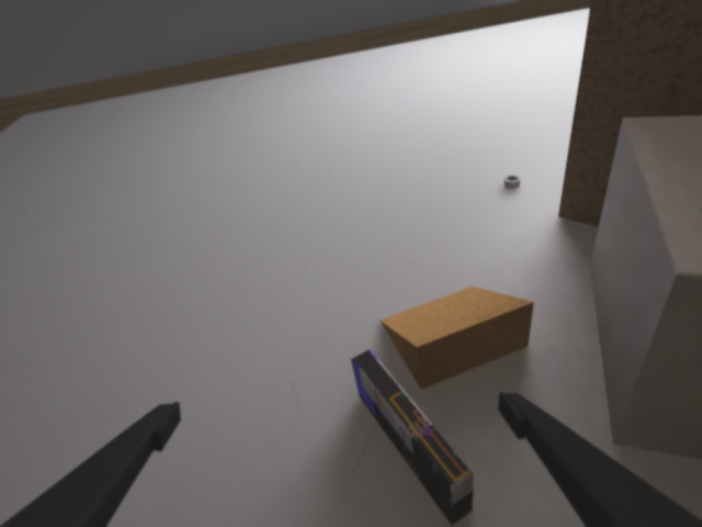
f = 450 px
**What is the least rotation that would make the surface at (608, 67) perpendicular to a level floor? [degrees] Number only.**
0

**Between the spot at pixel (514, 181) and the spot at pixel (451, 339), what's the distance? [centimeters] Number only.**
16

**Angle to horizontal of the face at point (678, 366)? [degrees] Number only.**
90

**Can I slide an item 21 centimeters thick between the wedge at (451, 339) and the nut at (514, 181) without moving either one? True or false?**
false

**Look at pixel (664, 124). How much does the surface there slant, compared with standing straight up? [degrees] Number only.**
90

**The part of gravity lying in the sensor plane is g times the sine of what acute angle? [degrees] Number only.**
53

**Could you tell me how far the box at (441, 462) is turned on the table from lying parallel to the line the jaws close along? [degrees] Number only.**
63

